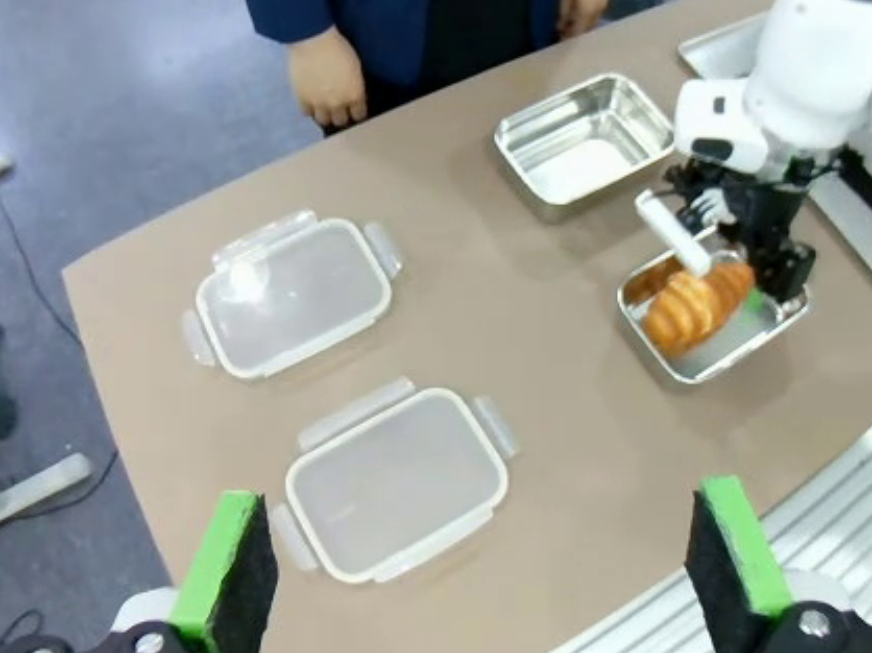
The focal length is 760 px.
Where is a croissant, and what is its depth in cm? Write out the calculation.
Position in the image: (693, 305)
Edge pixels: (671, 275), (723, 327)
Apparent size = √((723 − 671)² + (327 − 275)²) = 74 px
Real size ≈ 7.4 cm
Depth = focal length × real size / apparent size = 760 × 7.4 / 74 = 76.0 cm
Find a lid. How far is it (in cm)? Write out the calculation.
Position in the image: (299, 284)
Edge pixels: (206, 333), (370, 251)
Apparent size = √((370 − 206)² + (333 − 251)²) = 183 px
Real size ≈ 19.0 cm
Depth = focal length × real size / apparent size = 760 × 19.0 / 183 = 78.9 cm
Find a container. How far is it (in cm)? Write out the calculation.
Position in the image: (599, 132)
Edge pixels: (519, 178), (650, 100)
Apparent size = √((650 − 519)² + (178 − 100)²) = 152 px
Real size ≈ 17.6 cm
Depth = focal length × real size / apparent size = 760 × 17.6 / 152 = 88.0 cm
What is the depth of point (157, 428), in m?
0.694
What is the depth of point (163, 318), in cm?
74.6
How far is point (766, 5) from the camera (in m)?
1.002
